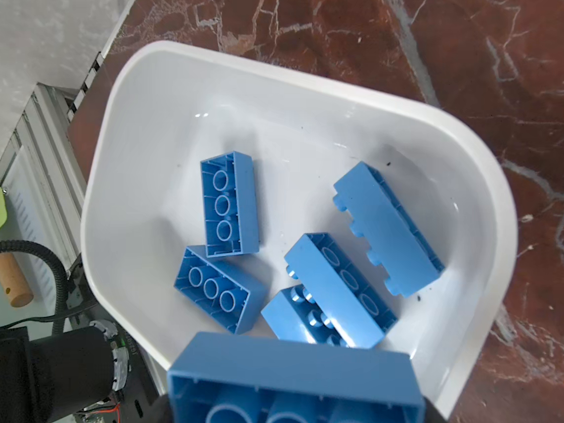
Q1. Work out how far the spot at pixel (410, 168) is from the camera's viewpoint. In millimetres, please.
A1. 185 millimetres from the camera.

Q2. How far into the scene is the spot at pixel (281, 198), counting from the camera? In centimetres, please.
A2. Its depth is about 23.0 centimetres.

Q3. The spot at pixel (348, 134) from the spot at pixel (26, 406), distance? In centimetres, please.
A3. Straight line: 26.8 centimetres.

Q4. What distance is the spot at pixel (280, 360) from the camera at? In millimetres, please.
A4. I'd estimate 87 millimetres.

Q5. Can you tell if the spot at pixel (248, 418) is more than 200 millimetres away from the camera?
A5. nope

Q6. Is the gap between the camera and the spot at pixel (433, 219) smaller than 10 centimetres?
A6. nope

